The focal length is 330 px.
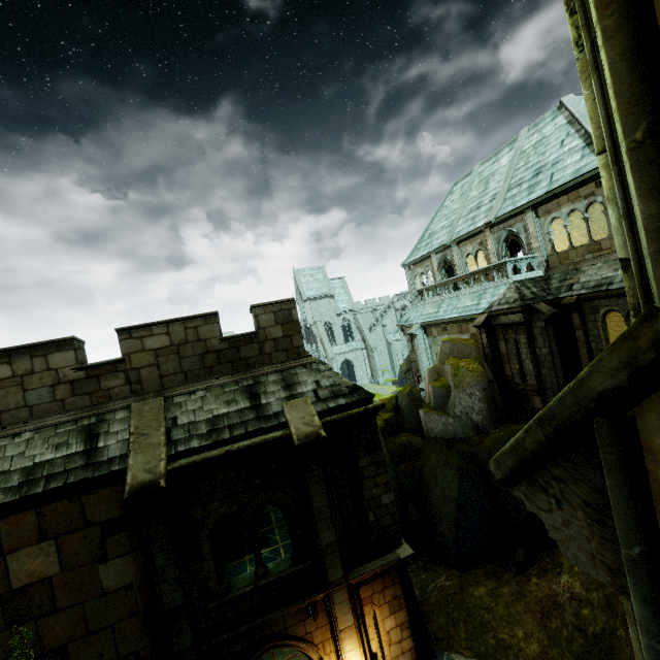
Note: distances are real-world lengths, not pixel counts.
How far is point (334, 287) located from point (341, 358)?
41.2 ft

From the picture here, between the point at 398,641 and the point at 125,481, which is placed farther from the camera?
the point at 398,641

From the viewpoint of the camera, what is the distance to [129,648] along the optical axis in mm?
7508

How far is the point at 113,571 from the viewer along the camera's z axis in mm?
7520

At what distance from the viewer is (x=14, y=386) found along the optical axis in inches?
326

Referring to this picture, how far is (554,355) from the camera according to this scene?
16.2 meters

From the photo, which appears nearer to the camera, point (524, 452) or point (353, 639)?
point (524, 452)

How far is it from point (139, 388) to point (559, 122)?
994 inches

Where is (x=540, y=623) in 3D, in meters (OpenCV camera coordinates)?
(7.35, 10.23, 11.51)

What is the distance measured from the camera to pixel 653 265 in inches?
37.5

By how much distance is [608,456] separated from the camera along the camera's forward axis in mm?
1181

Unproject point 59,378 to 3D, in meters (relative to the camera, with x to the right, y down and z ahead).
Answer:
(-7.01, 1.27, 8.55)

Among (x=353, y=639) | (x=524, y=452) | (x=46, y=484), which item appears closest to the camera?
(x=524, y=452)

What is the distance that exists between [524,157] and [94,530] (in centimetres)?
2716

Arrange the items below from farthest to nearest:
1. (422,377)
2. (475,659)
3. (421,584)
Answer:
(422,377) > (421,584) > (475,659)

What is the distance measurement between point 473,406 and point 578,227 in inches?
887

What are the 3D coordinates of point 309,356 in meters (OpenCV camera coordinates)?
(-0.64, 0.84, 10.49)

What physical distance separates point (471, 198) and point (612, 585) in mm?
27861

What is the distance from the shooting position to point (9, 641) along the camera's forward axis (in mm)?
6574

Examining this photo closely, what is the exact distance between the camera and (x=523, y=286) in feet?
57.6

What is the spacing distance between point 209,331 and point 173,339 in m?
0.99

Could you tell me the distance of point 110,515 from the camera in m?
7.57
